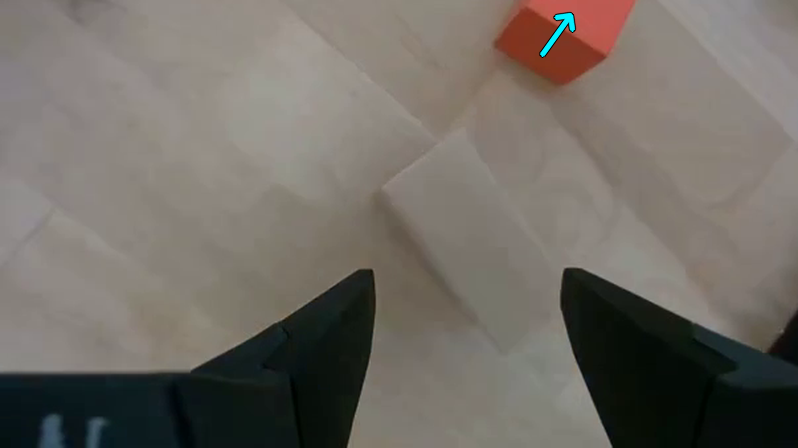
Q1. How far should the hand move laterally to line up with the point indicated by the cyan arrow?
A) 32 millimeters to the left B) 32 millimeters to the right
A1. B

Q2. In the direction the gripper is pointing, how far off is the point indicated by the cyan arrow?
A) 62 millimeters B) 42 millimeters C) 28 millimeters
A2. B

